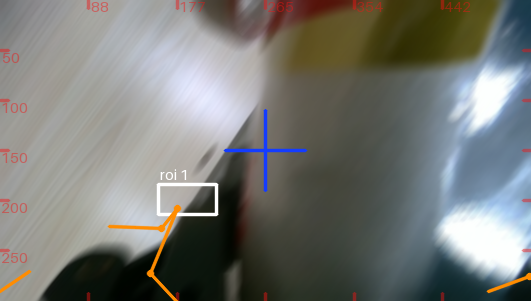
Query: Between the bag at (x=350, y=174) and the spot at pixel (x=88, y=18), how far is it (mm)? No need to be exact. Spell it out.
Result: One hundred seventy-nine millimetres.
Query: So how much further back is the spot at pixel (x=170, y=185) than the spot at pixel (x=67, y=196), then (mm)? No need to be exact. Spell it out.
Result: Two hundred five millimetres.
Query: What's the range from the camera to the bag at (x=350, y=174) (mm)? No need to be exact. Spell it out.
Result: Fifty-eight millimetres.
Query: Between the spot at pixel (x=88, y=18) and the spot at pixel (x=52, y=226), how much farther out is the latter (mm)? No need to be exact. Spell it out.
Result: Eighty-two millimetres.
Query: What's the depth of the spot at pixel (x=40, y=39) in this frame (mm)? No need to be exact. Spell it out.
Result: One hundred forty-four millimetres.
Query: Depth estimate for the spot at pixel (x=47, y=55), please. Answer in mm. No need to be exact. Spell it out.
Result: One hundred fifty-one millimetres.
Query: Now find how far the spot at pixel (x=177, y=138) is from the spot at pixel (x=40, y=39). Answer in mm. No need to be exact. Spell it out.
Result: Two hundred twenty-four millimetres.
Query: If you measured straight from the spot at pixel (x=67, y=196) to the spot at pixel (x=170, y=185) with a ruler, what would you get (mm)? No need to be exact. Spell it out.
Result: Two hundred six millimetres.
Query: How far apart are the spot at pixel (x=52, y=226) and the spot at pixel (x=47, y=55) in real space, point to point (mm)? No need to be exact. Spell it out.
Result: One hundred sixty-six millimetres.
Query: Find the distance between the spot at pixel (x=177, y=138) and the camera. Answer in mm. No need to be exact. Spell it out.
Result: Three hundred sixty-three millimetres.
